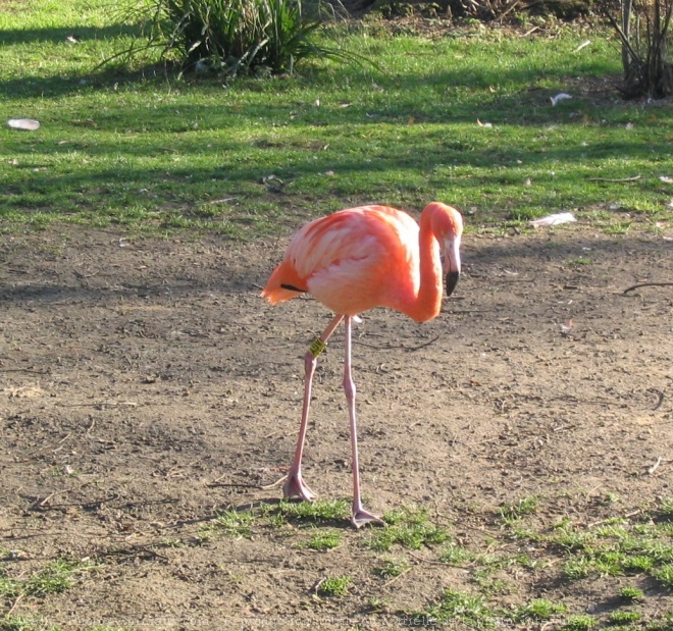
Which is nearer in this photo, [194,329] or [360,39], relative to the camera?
[194,329]

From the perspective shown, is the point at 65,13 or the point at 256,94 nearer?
the point at 256,94

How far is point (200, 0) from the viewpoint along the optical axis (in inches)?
870

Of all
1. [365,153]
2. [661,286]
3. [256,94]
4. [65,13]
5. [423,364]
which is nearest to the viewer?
[423,364]

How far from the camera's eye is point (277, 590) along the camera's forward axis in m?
7.36

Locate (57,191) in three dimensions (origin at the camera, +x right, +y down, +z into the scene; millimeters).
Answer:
(-2174, -970, 15992)

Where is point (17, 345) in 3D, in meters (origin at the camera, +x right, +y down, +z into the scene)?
(-1.78, 0.17, 11.45)

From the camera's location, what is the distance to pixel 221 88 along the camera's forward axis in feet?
72.6

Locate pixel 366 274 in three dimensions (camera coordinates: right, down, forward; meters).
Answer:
(0.12, -0.17, 8.50)

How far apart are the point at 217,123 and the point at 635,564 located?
12.8m

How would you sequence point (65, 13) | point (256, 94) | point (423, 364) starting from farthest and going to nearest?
1. point (65, 13)
2. point (256, 94)
3. point (423, 364)

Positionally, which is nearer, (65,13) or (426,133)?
(426,133)

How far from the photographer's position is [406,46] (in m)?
25.3

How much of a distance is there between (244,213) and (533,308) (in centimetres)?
344

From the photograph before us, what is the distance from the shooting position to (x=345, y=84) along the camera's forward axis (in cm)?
2256

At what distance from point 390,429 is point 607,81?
44.8ft

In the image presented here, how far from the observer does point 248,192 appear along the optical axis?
16.1 m

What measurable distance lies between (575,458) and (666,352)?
7.56 feet

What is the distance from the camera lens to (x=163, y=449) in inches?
367

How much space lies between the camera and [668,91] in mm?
21625

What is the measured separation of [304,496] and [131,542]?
90cm

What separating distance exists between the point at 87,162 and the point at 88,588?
1026 centimetres

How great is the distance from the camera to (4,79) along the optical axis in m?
23.0
